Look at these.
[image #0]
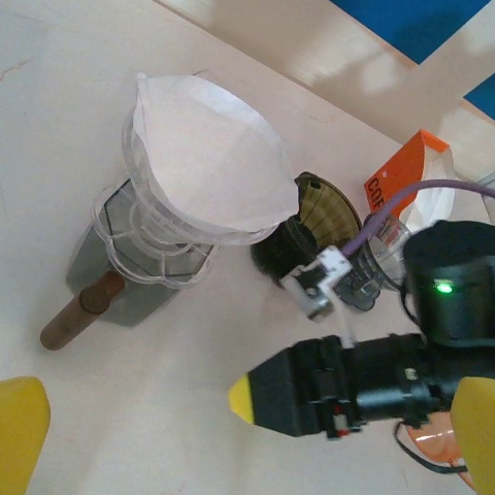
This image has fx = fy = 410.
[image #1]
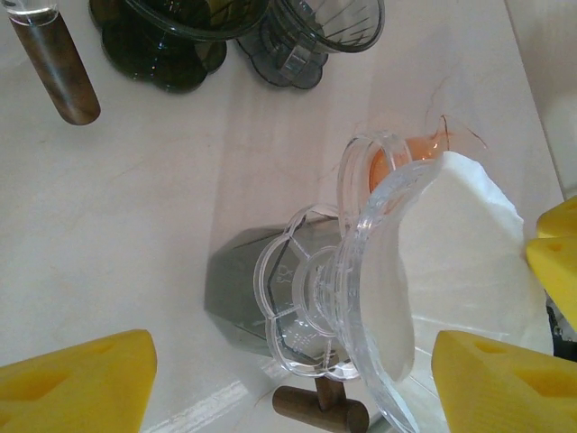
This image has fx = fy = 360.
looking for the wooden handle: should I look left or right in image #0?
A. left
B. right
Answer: A
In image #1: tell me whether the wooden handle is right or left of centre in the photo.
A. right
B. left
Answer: B
